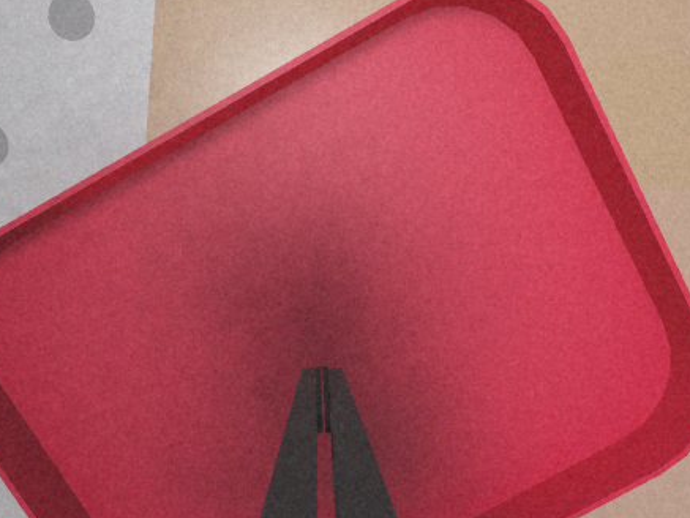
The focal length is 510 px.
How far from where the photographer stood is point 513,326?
7.57 inches

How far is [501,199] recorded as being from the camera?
7.28 inches

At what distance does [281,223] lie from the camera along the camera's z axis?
0.596ft

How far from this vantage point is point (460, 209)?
0.18m

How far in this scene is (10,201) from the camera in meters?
0.18

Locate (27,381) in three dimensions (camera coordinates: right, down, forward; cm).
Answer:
(-11.6, 4.5, 18.5)

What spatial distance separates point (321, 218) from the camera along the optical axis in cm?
18.2

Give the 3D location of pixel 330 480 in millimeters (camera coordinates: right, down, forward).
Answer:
(-6, 84, 197)

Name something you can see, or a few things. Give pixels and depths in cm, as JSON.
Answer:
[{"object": "tray", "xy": [362, 253], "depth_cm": 18.5}]

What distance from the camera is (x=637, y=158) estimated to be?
0.618 ft

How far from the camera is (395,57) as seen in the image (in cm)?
17.5
